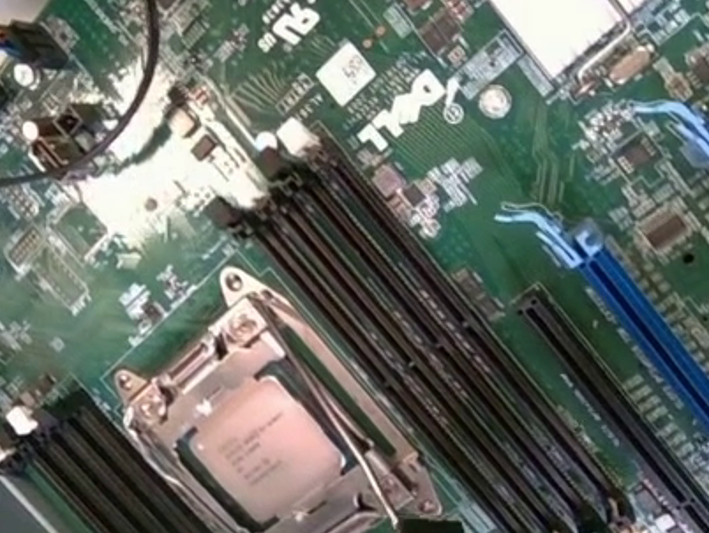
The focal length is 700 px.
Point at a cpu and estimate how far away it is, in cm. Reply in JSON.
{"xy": [274, 447], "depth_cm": 22.5}
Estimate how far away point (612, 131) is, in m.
0.182
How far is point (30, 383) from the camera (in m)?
0.249
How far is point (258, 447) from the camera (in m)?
0.226
